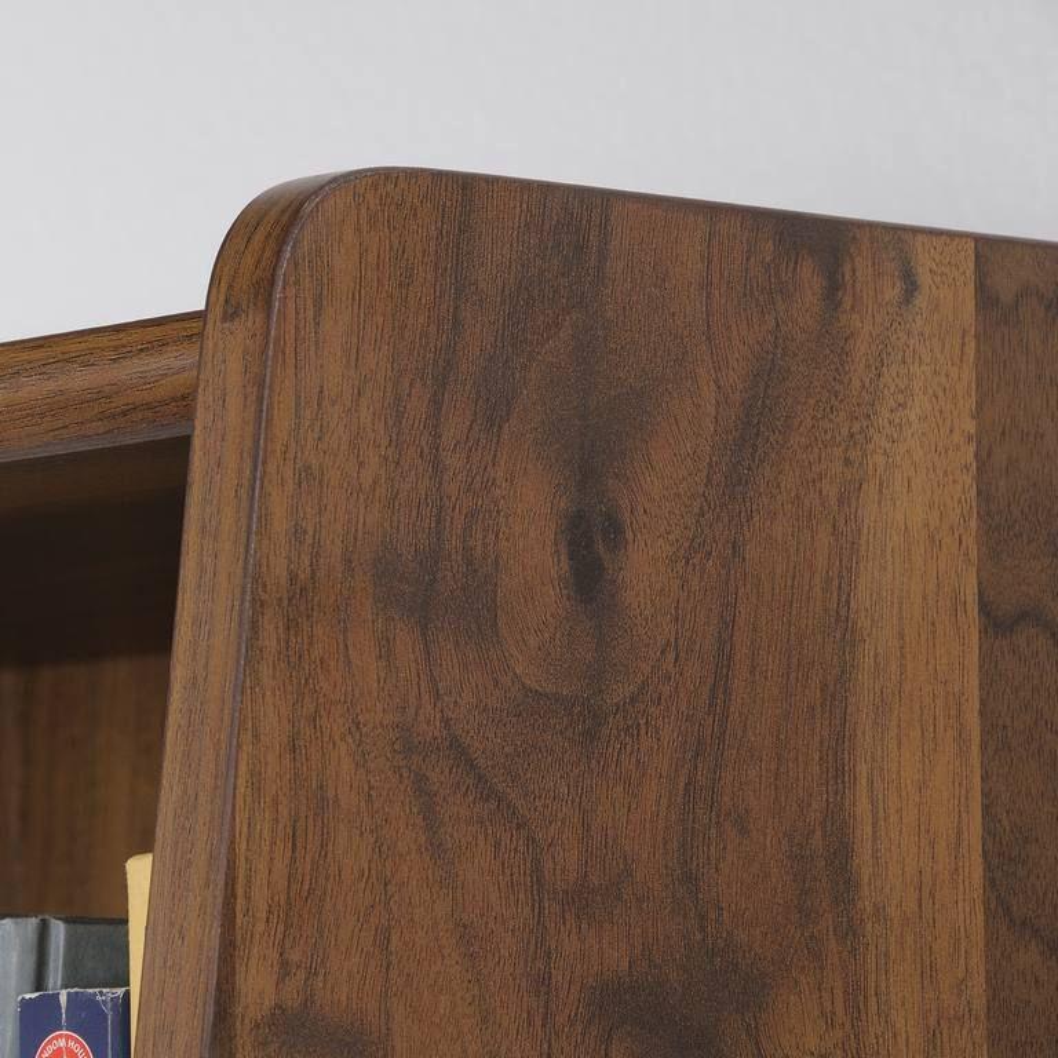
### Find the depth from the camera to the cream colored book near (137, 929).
86.8 centimeters.

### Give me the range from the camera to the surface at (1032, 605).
80.5 centimeters.

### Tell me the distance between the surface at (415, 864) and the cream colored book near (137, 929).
18.7 centimeters.

